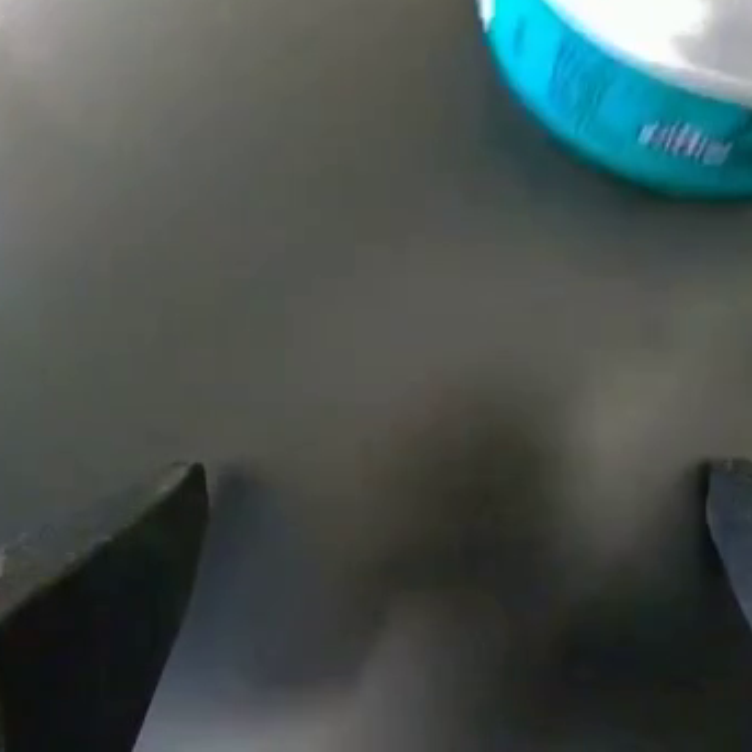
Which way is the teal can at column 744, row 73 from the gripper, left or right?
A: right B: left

A

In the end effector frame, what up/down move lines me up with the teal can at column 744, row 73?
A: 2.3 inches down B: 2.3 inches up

B

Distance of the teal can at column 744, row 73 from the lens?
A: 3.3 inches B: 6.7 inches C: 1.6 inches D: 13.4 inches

A

